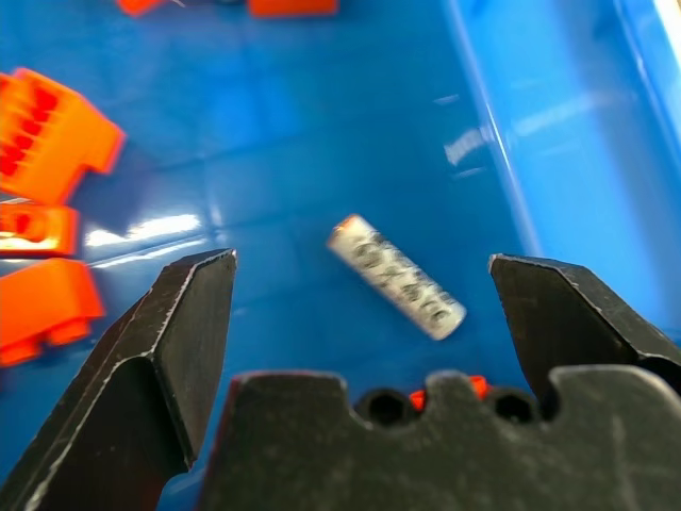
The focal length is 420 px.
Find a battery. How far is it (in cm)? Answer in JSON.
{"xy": [396, 275], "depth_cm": 14.5}
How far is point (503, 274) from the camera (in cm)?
9.9
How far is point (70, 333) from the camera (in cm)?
13.1
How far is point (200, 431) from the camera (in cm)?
7.1
